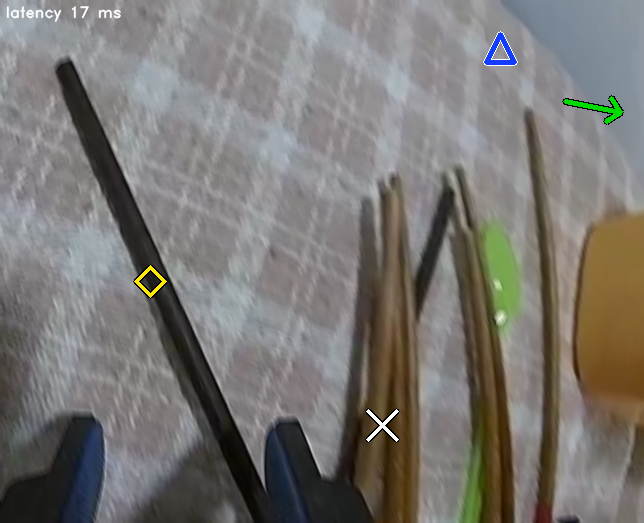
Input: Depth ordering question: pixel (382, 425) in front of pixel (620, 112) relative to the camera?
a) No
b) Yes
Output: b
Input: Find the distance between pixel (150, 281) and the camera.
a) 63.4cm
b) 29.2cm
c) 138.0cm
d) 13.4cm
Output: d
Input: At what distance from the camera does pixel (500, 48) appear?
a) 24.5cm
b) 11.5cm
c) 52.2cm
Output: a
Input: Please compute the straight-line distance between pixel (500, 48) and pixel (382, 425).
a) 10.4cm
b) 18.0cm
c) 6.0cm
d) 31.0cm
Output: b
